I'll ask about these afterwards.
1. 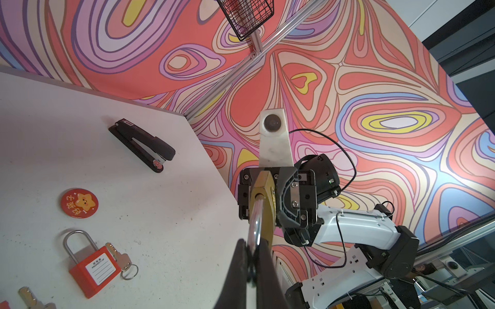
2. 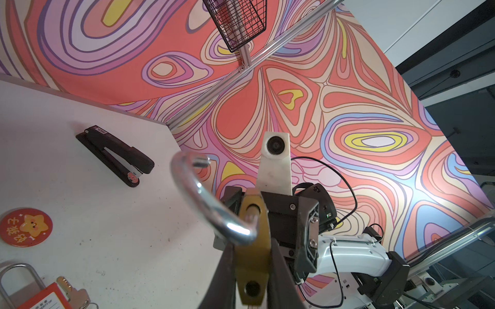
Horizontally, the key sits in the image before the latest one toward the left.
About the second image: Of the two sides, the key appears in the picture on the left.
